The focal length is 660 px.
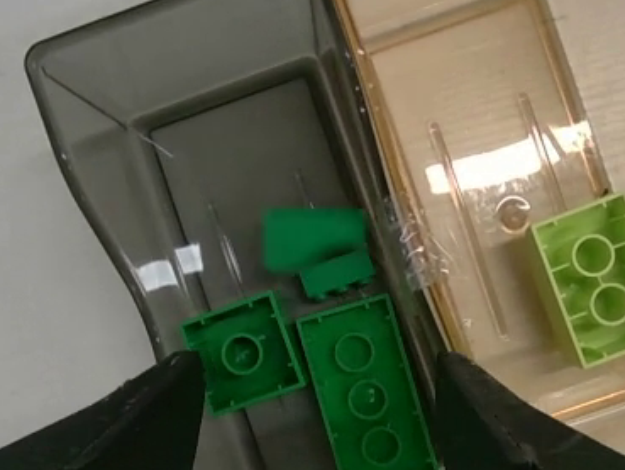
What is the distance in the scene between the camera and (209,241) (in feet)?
0.768

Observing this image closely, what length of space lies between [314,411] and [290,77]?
0.379ft

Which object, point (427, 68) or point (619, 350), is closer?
point (619, 350)

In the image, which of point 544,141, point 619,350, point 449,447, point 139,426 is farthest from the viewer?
point 544,141

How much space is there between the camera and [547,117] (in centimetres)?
22.8

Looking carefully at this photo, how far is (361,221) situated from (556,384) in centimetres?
8.7

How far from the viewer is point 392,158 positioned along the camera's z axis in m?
0.184

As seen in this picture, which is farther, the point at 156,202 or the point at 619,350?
the point at 156,202

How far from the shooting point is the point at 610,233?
0.202 metres

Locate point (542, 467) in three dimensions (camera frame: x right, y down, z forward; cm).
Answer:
(2.8, 2.8, 7.7)

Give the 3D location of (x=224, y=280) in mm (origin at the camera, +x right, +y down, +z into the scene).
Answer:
(-31, 16, 233)

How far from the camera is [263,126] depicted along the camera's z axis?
236mm

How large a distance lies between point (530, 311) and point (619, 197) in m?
0.047

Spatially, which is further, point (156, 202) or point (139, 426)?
point (156, 202)

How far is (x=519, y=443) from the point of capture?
0.086 m

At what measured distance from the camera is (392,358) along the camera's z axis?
8.36 inches

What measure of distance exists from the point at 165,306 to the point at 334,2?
0.102 metres

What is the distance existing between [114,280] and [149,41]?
0.090 m

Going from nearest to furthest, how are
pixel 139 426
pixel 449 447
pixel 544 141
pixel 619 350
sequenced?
pixel 139 426
pixel 449 447
pixel 619 350
pixel 544 141

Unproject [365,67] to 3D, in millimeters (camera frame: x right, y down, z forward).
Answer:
(13, -42, 172)

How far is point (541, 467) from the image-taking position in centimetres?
7.7

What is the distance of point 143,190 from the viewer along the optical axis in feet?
0.761

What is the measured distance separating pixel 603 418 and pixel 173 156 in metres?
0.175
